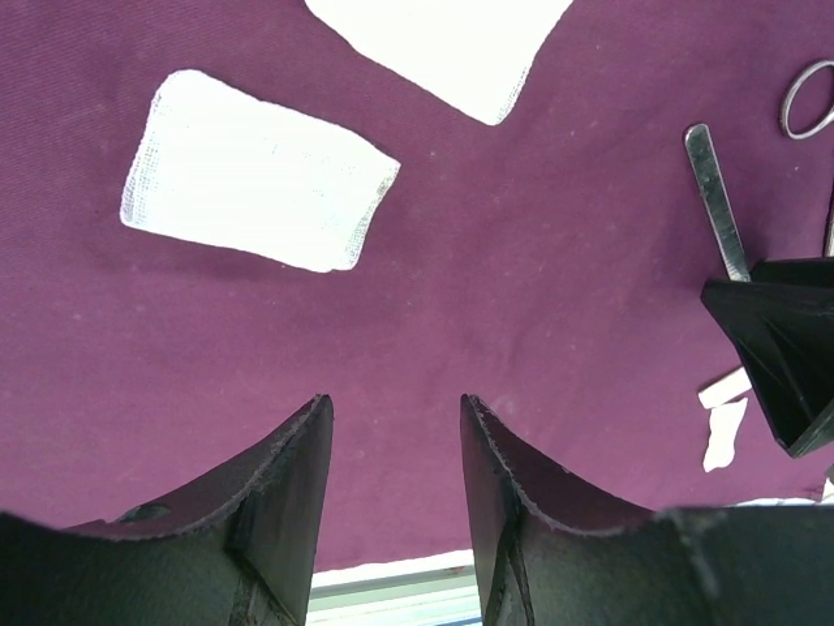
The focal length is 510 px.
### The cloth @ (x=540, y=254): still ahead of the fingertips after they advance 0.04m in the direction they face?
yes

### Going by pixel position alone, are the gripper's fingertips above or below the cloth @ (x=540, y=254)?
below

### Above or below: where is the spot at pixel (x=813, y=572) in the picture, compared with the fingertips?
below

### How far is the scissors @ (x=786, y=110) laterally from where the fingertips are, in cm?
right: 13.8cm

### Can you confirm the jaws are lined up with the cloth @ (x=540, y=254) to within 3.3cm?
no

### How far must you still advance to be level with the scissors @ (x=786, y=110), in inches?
3.7in

